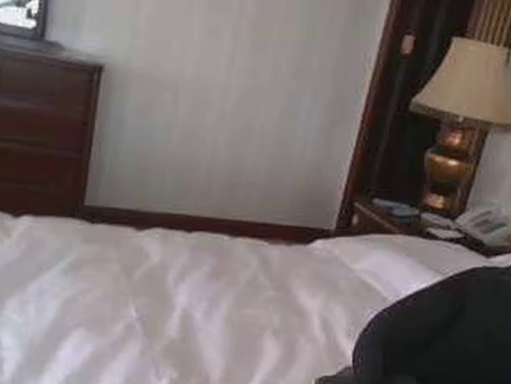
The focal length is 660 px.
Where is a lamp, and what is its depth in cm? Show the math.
Position in the image: (465, 94)
Edge pixels: (425, 170), (500, 47)
Apparent span = sqrt((500 - 425)^2 + (170 - 47)^2) = 144 px
Physical span: about 56.2 cm
Depth = focal length * physical span / apparent span = 660 * 56.2 / 144 = 257.6 cm
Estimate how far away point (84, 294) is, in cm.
118.7
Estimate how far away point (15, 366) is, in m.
0.933
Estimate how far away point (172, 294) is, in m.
1.303
